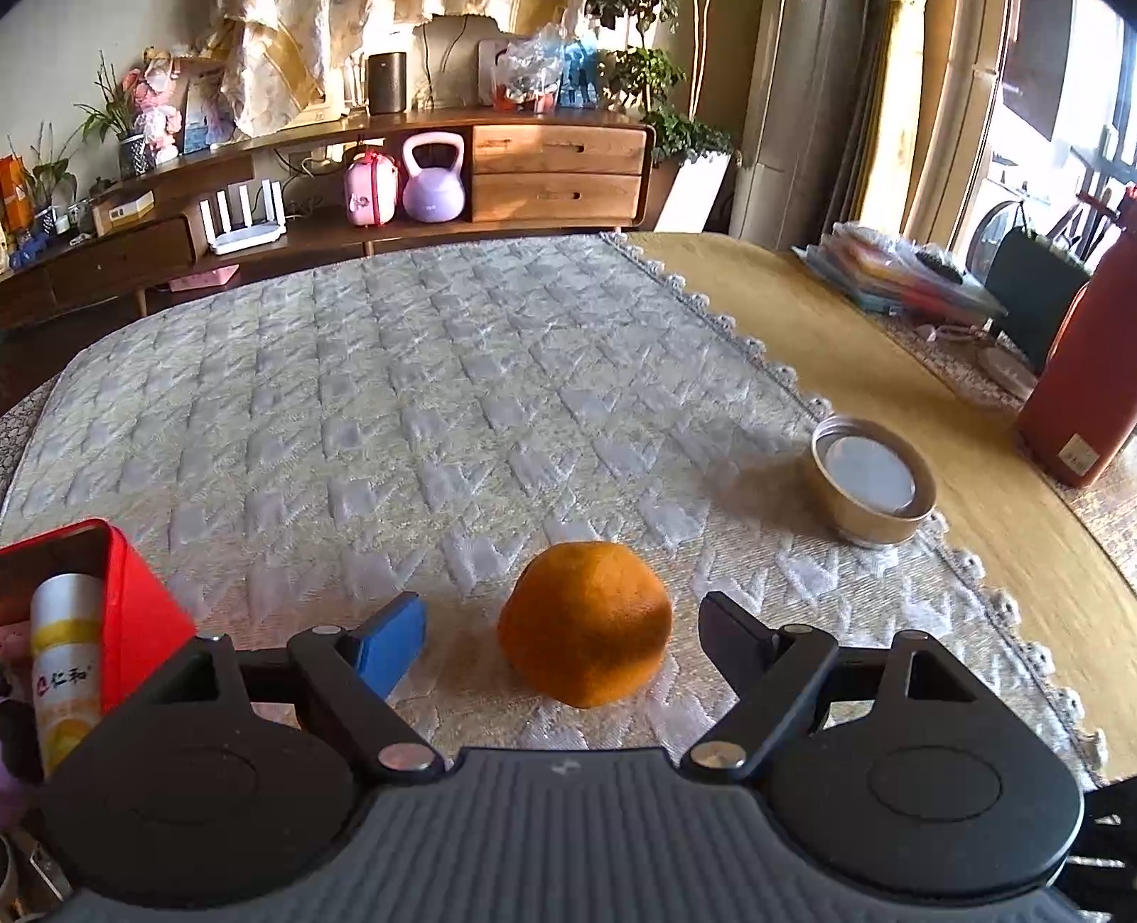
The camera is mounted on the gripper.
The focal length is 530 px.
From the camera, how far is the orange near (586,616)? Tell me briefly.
It's about 5.5 inches away.

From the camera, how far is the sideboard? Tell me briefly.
Depth: 51.7 inches.

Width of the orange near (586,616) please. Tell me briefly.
1.9 inches wide.

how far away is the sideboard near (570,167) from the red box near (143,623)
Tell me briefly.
Close to 59.0 inches.

